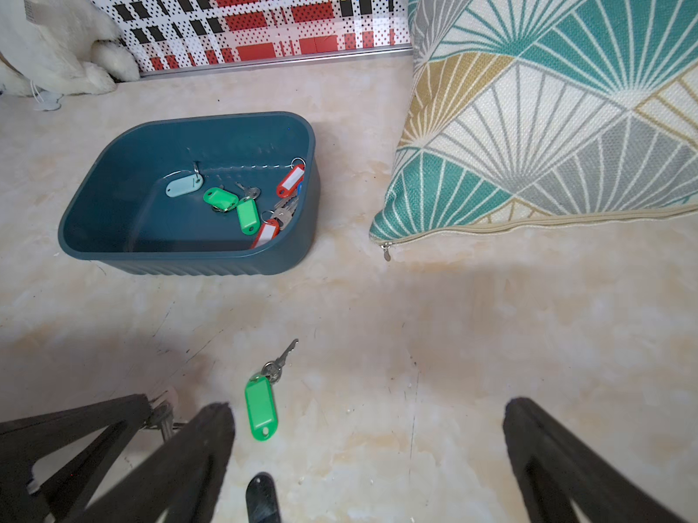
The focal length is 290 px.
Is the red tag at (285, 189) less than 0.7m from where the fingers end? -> Yes.
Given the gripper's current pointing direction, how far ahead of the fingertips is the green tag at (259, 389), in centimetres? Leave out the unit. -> 11.6
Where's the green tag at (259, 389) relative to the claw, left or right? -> left
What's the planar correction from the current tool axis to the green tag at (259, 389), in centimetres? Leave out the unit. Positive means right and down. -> [-9.4, 12.1]
